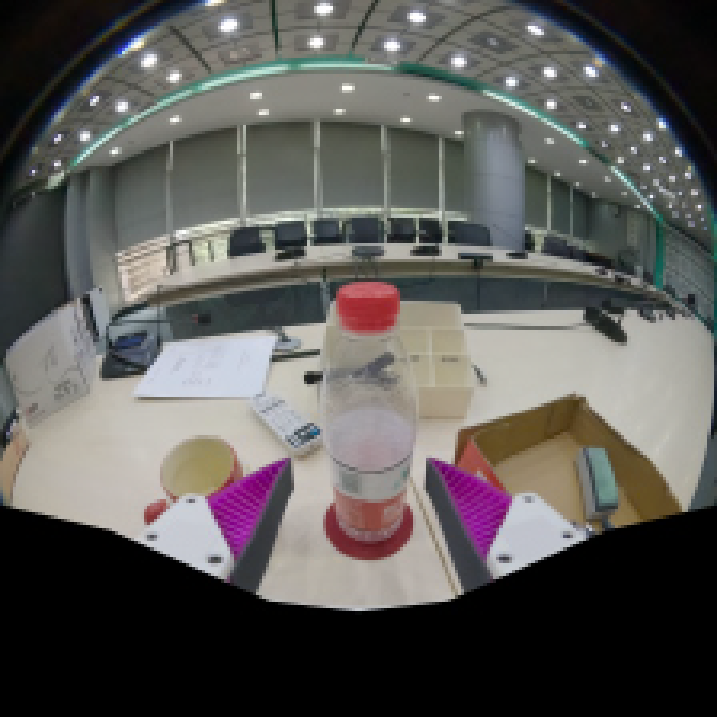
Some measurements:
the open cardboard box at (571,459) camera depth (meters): 0.3
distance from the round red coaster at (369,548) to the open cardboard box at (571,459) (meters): 0.3
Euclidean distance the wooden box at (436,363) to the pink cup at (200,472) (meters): 0.3
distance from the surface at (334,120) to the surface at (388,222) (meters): 2.3
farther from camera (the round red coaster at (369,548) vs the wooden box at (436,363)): wooden box
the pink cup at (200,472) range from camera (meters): 0.2
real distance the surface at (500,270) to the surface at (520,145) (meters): 3.2
